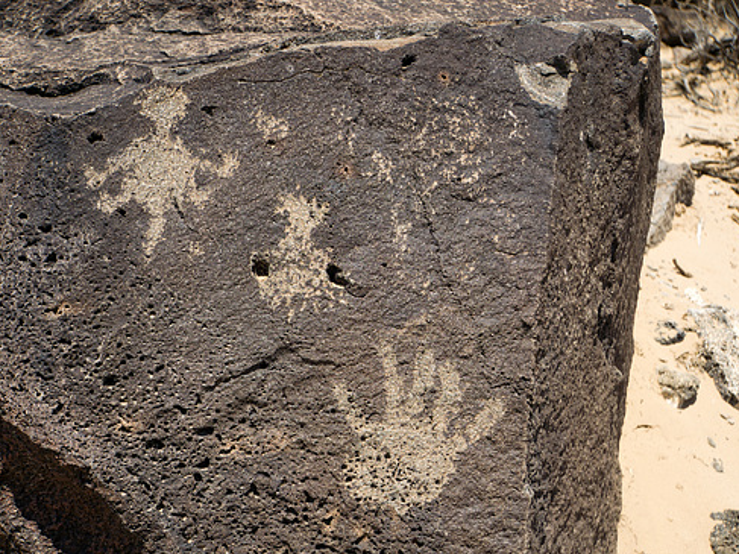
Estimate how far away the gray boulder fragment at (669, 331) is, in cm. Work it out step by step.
Edges: (655, 333), (685, 333)
Real size ~ 8.9 cm
Size in the image = 685 - 655 = 30 px
Focal length ~ 810 px
Depth = focal length * real size / size in the image = 810 * 8.9 / 30 = 240.3 cm
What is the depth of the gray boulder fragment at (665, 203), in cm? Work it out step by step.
Edges: (665, 160), (652, 246)
Real size ~ 30.2 cm
Size in the image = sqrt((665 - 652)**2 + (246 - 160)**2) = 87 px
Depth = focal length * real size / size in the image = 810 * 30.2 / 87 = 281.2 cm
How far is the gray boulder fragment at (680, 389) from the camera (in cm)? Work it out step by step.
Edges: (677, 369), (677, 408)
Real size ~ 10.7 cm
Size in the image = 408 - 369 = 39 px
Depth = focal length * real size / size in the image = 810 * 10.7 / 39 = 222.2 cm
